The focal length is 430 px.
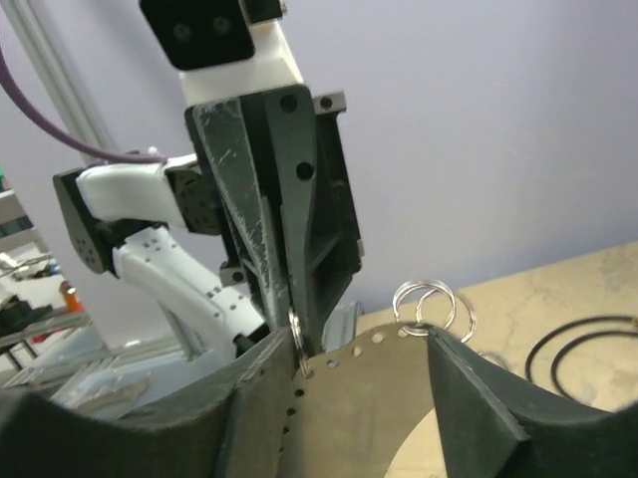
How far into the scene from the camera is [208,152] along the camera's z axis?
0.650ft

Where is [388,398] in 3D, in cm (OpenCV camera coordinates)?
(2.5, 5.7, 15.1)

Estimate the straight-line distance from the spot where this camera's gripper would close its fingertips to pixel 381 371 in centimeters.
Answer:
2.1

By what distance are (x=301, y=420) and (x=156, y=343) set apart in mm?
862

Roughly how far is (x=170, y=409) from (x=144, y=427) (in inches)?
1.03

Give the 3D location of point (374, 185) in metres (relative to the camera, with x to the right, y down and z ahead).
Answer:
(0.089, -0.084, 0.683)

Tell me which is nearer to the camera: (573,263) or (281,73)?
(281,73)

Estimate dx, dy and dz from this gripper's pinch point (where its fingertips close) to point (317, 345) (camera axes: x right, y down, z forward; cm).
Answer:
(-1.4, 1.2, 1.5)

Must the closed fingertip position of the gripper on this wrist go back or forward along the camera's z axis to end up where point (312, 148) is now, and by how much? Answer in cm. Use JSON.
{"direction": "forward", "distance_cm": 4.6}

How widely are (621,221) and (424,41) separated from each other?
42.1 cm

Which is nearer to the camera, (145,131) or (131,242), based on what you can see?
(131,242)

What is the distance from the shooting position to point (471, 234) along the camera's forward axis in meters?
0.681

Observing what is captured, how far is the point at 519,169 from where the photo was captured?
63.9 centimetres

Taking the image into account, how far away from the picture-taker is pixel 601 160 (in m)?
0.619

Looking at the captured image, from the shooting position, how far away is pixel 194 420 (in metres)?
0.066

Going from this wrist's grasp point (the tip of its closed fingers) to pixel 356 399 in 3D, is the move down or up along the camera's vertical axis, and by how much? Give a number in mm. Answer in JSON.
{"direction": "down", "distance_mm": 29}

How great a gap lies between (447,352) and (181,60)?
0.586 ft

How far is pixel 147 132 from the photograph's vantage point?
705 millimetres

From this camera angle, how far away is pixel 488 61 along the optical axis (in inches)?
23.49

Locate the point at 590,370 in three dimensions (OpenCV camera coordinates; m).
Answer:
(0.290, 0.141, 0.430)

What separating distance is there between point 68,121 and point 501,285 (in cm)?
70.3

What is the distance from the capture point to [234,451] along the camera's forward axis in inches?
3.09

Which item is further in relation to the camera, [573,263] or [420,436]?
[573,263]

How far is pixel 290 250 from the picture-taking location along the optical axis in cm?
17.6

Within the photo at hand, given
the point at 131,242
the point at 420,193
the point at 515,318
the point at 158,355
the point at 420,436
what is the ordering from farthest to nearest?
the point at 158,355
the point at 420,193
the point at 515,318
the point at 131,242
the point at 420,436

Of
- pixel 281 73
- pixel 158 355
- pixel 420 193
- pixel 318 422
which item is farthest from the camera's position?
pixel 158 355

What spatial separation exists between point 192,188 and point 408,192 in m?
0.406
